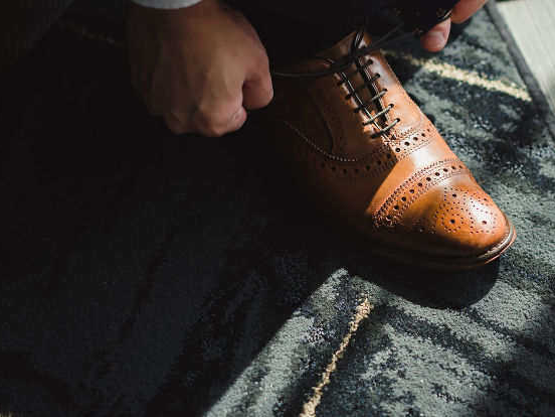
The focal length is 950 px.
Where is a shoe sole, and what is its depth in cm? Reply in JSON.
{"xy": [436, 260], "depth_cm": 76.6}
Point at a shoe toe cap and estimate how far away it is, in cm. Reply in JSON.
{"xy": [455, 224], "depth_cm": 75.2}
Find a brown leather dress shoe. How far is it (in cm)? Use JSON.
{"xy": [382, 163], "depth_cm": 77.8}
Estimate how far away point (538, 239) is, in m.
0.810
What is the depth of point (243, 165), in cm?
83.5
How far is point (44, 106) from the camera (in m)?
0.861
